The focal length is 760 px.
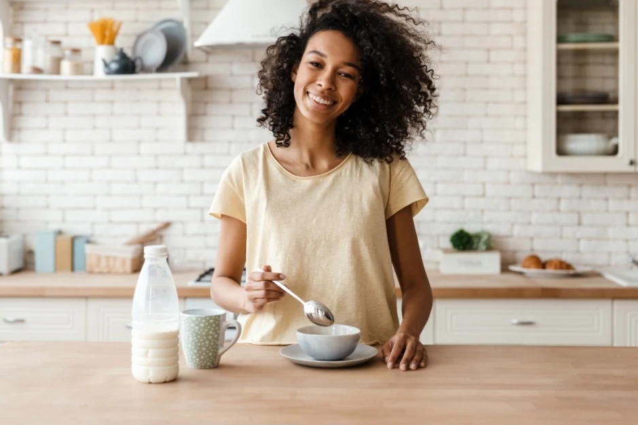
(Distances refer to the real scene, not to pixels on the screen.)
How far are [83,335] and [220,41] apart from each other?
152 cm

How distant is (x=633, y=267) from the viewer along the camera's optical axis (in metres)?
4.08

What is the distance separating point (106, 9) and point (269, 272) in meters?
2.80

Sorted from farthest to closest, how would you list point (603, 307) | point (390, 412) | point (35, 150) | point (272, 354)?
point (35, 150)
point (603, 307)
point (272, 354)
point (390, 412)

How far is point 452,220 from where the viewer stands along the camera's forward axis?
163 inches

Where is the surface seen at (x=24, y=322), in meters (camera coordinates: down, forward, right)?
(0.52, 3.59, -1.38)

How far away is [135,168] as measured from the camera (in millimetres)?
4185

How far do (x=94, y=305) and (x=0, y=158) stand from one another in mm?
1182

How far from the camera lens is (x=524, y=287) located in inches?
138

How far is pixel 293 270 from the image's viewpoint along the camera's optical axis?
206cm

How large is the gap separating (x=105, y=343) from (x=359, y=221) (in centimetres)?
75

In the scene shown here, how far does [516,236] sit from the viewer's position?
4142 mm

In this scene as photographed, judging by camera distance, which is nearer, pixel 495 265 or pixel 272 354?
pixel 272 354

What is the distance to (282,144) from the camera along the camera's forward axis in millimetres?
2207

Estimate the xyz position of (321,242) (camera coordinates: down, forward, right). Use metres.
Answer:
(0.08, 2.07, 0.01)

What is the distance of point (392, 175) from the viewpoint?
2.19 metres

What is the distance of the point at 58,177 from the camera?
4.19 m

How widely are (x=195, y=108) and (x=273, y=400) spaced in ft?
9.39

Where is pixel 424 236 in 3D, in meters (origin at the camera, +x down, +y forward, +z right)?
(0.13, 4.15, 0.58)

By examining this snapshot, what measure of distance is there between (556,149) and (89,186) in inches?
97.6

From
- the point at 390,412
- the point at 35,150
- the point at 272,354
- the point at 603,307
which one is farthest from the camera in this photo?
the point at 35,150

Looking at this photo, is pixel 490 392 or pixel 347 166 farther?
pixel 347 166

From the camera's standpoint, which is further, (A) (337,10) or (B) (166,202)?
(B) (166,202)
